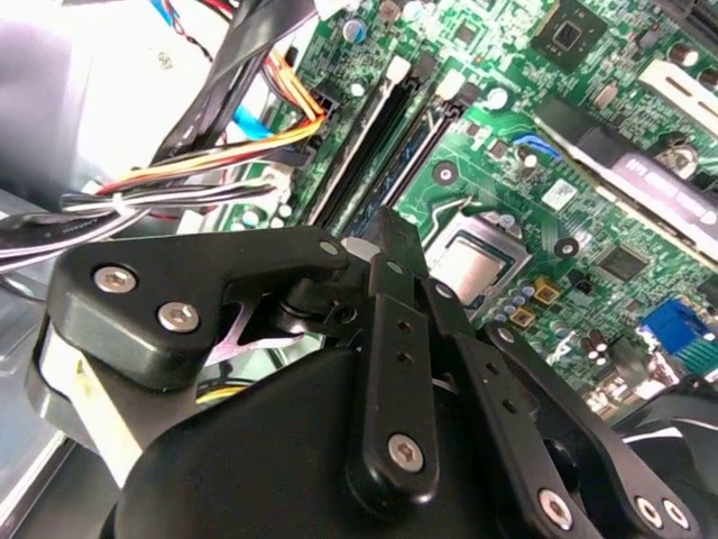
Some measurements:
Say the depth of the point at (450, 472). Tell me briefly.
Approximately 75 millimetres.
Say the depth of the point at (88, 438). Tell me briefly.
Approximately 84 millimetres.
Say the depth of the point at (241, 310). Tell me briefly.
Approximately 101 millimetres.
Say the depth of the point at (279, 256). Tell me briefly.
Approximately 106 millimetres.
Say the depth of the point at (439, 52). Tell me briefly.
Approximately 179 millimetres.
